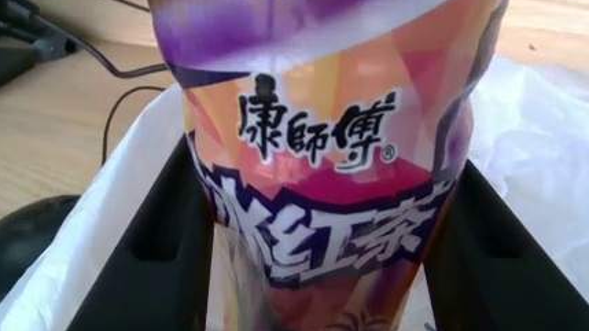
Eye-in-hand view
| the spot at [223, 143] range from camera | 73 millimetres |
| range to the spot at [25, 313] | 114 millimetres |
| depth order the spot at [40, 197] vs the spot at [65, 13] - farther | the spot at [65, 13] |
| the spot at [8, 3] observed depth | 466 millimetres |
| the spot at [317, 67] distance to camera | 61 millimetres |
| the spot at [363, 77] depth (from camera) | 62 millimetres |
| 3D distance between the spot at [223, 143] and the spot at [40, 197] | 260 millimetres |
